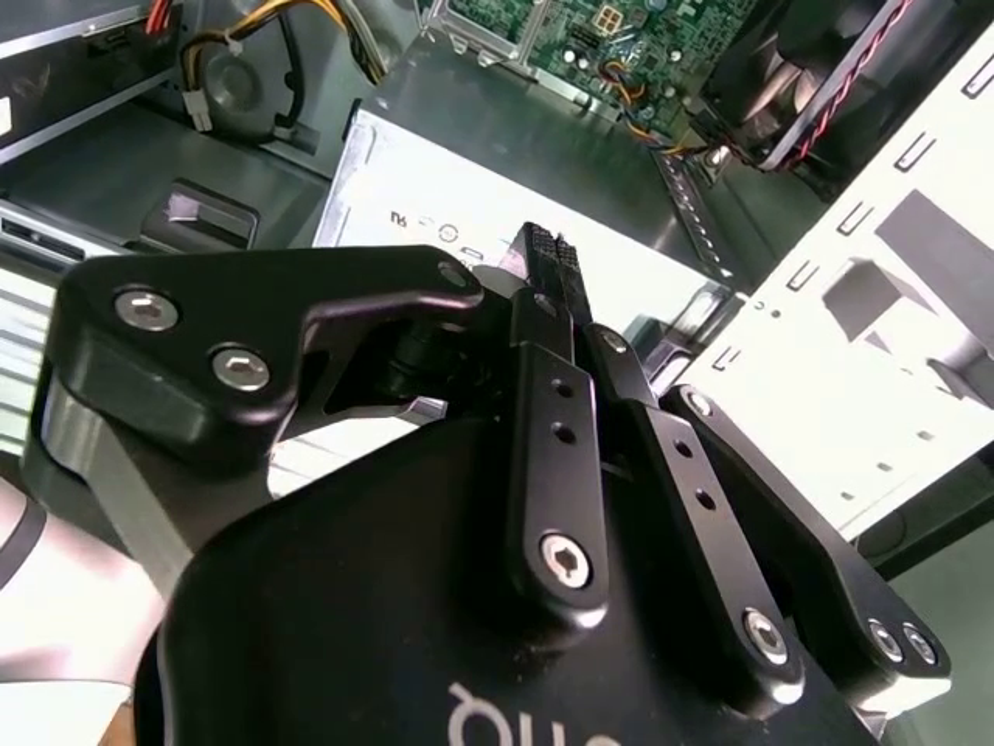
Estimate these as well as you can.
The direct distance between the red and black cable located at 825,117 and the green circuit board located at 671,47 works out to 143 mm.
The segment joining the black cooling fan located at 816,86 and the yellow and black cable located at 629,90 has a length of 120 mm.
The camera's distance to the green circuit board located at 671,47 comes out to 290 mm.
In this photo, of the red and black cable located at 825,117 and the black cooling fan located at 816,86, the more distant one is the black cooling fan.
